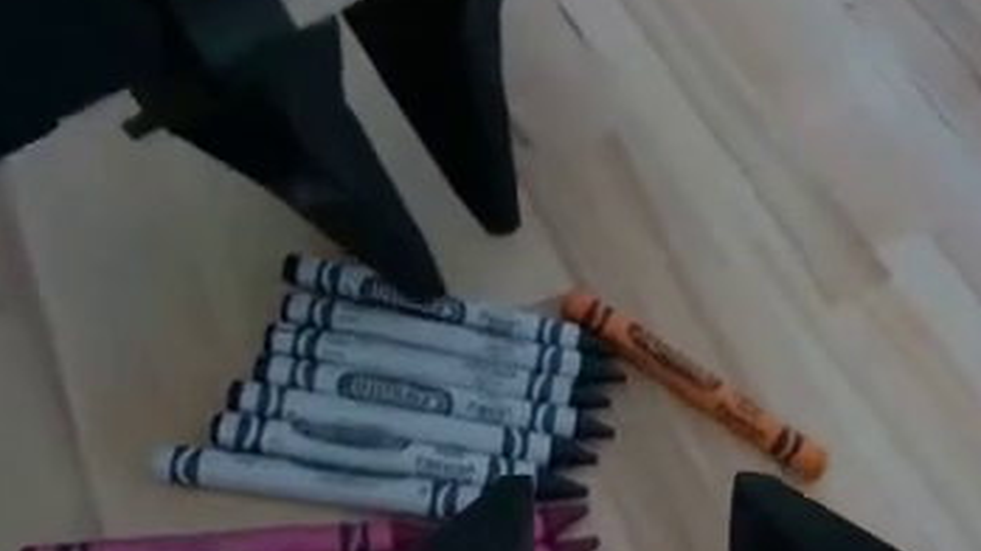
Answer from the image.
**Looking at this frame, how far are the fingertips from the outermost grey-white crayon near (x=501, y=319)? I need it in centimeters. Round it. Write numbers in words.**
fourteen centimetres

